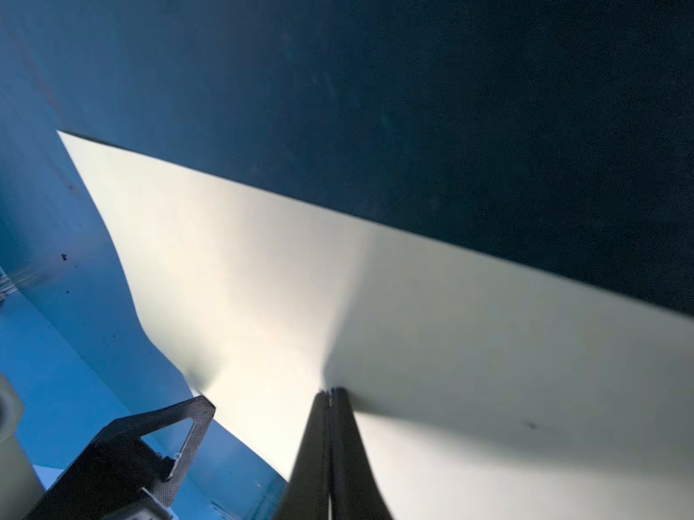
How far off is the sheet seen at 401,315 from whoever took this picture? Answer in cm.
6.4 centimetres

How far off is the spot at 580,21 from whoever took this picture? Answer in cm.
3.1 centimetres

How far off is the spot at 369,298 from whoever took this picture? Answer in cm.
6.6 centimetres

